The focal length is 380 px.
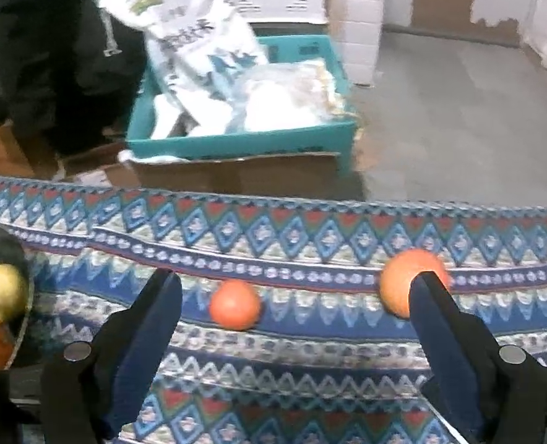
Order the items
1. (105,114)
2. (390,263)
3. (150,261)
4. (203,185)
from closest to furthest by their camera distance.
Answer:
(390,263)
(150,261)
(203,185)
(105,114)

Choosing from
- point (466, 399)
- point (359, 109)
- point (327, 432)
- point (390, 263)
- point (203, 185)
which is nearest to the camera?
point (466, 399)

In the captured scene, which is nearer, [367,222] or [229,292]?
[229,292]

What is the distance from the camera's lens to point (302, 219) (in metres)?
0.406

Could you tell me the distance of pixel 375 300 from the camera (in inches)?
14.53

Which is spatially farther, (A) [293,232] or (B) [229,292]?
(A) [293,232]

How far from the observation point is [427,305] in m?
0.097

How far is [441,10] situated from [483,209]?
139.4 cm

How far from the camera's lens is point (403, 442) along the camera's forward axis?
0.283 metres

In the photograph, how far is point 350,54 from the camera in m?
1.104

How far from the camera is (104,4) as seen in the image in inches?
18.01

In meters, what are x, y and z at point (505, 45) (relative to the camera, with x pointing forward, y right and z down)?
(1.408, 1.092, -0.806)

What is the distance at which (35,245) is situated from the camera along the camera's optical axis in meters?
0.423

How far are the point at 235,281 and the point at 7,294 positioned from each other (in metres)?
0.245

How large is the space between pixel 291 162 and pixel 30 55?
506mm

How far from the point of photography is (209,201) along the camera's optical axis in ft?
1.387

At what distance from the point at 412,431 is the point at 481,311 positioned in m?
0.144

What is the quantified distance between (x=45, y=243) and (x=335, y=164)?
1.449ft

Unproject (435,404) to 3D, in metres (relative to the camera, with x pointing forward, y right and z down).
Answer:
(0.297, 0.142, 0.170)

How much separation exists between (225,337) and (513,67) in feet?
5.253

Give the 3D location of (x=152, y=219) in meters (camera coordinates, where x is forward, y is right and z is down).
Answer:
(0.416, -0.136, -0.001)

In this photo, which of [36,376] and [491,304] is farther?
[491,304]

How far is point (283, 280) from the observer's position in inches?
15.16
